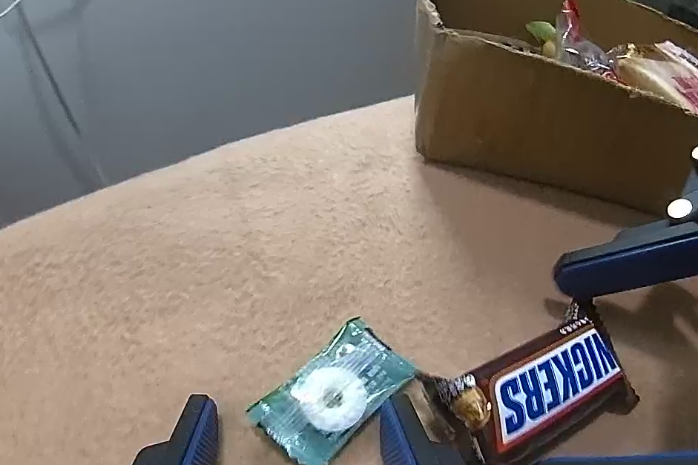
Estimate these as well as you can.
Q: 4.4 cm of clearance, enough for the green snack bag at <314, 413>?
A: yep
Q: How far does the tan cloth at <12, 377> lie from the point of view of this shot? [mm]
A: 130 mm
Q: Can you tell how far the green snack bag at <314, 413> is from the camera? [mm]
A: 119 mm
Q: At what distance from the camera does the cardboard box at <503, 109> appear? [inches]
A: 6 in
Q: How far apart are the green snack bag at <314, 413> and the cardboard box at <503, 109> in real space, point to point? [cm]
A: 13 cm
